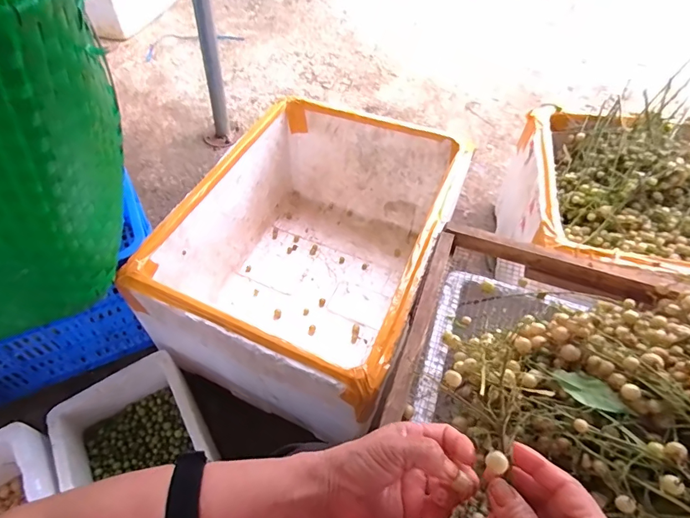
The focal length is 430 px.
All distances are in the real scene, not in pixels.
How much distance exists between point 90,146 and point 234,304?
0.483 metres

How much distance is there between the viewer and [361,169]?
99.7 centimetres

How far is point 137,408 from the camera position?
74.0 cm

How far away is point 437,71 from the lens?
1.555 metres

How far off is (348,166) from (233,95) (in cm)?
62.2

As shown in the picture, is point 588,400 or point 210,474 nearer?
point 210,474

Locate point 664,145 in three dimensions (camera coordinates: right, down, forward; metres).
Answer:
(0.604, -0.216, 0.879)

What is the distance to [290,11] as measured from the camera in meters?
1.734

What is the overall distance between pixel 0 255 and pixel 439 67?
1509 millimetres

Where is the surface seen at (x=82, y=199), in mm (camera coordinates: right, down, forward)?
(-338, -76, 514)

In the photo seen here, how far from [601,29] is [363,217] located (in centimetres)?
135.7

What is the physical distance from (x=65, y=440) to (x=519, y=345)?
0.683 meters

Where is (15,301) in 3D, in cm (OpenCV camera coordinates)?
(-41.7, 5.4, 49.8)

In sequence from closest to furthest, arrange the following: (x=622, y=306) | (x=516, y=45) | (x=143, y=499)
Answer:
(x=143, y=499)
(x=622, y=306)
(x=516, y=45)

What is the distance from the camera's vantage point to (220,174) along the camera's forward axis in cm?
77.8

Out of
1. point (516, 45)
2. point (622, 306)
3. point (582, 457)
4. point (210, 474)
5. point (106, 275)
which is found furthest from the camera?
point (516, 45)

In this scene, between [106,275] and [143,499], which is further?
[106,275]

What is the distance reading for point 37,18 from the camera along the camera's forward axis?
1.108 feet

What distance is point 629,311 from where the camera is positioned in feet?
1.729

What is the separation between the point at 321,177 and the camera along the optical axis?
3.543 ft

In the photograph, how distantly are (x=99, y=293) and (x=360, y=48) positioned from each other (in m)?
1.400

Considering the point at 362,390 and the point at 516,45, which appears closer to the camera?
the point at 362,390

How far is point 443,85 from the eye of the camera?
1.505 m
